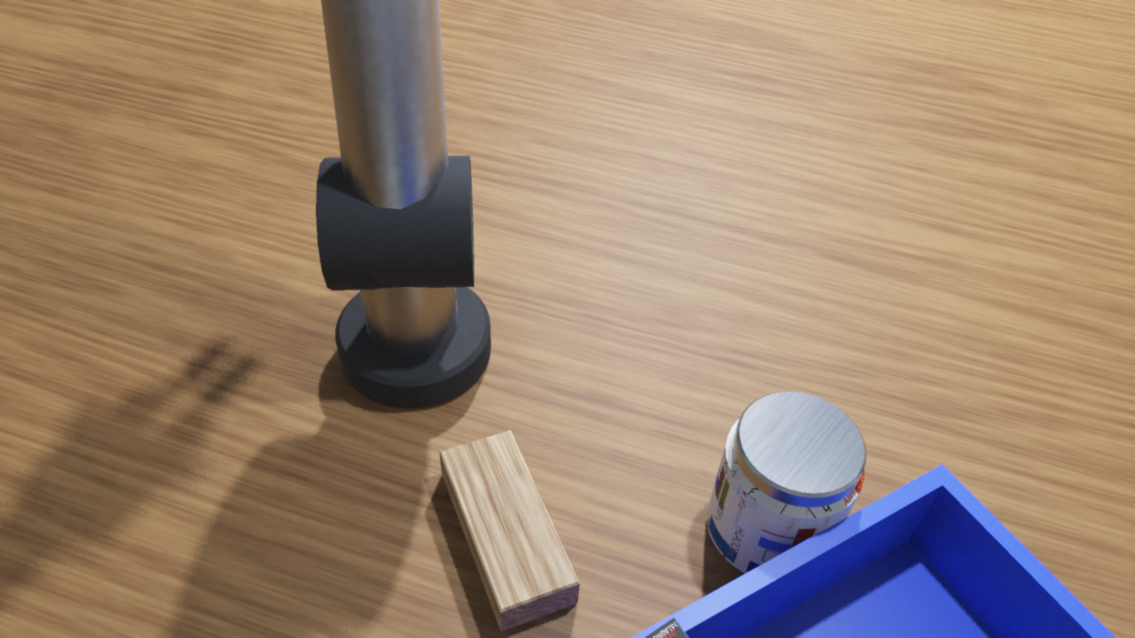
<question>Measure how much further back the surface at [530, 351] is relative to the block seen at [508, 531]. (in centimetres) No need to be exact.</question>
<answer>~15 centimeters</answer>
<question>Length of the straight line joining the surface at [568, 599] and the surface at [530, 351], in centimetres? No need to be exact.</question>
<answer>~23 centimeters</answer>
<question>Range to the jar seen at [784, 477], in centimetres? No need to be exact.</question>
<answer>~56 centimeters</answer>
<question>how far away is the surface at [565, 517] from the camera in this shot
(in centimetres) No need to be exact.</question>
<answer>~66 centimeters</answer>
<question>Tell me if the surface at [568, 599] is beyond 40 centimeters from the camera.</question>
<answer>yes</answer>
<question>What is the depth value of the surface at [838, 512], in centimetres? No need to be exact.</question>
<answer>~57 centimeters</answer>
<question>So is the surface at [139, 128] further from the camera than 40 centimeters, would you say?</question>
<answer>yes</answer>
